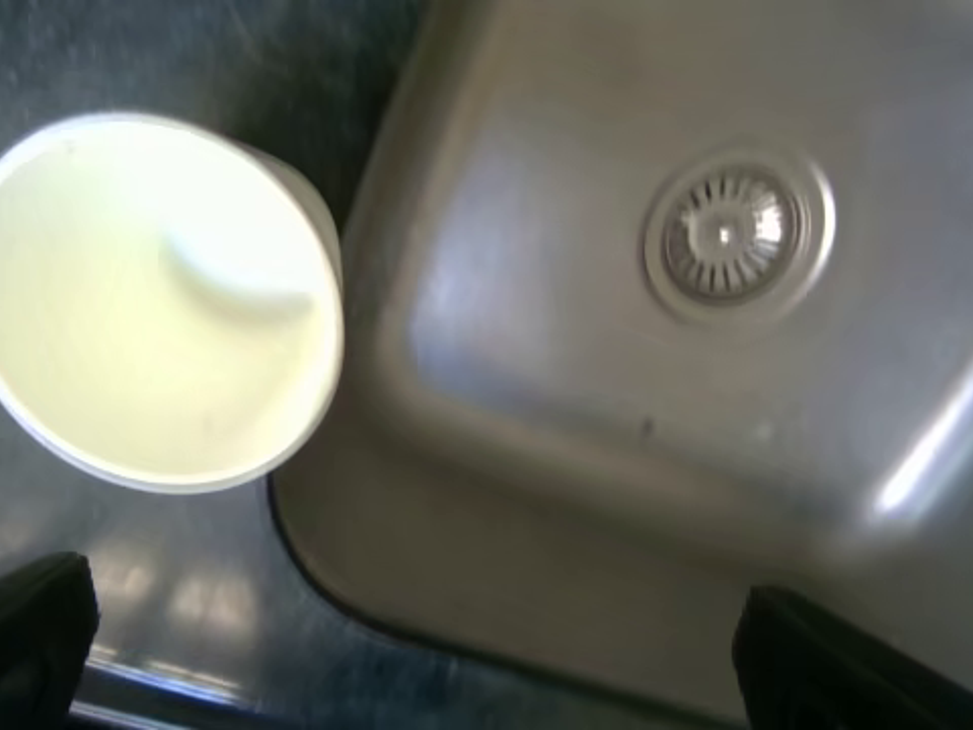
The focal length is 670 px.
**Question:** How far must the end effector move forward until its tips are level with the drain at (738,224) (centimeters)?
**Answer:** 14.3

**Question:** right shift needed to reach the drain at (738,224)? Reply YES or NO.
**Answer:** YES

